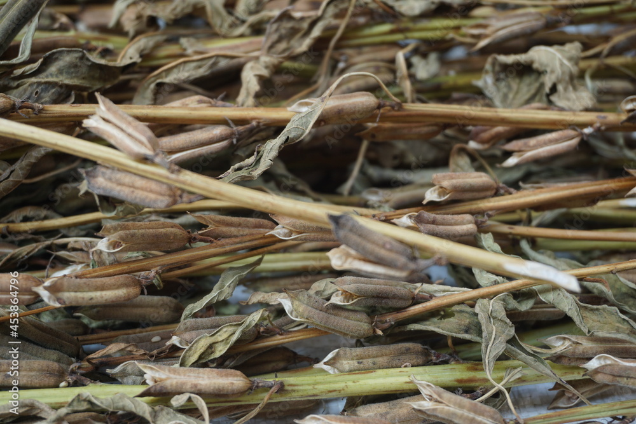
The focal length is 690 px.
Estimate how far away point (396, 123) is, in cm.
19.2
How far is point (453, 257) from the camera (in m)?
0.141
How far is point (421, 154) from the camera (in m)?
0.225
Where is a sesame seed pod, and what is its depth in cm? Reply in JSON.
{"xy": [376, 357], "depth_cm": 16.8}
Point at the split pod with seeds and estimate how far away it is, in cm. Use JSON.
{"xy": [198, 381], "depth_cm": 15.3}
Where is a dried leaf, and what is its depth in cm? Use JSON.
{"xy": [282, 140], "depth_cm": 16.5}
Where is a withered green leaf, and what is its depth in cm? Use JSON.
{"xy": [536, 78], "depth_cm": 20.9}
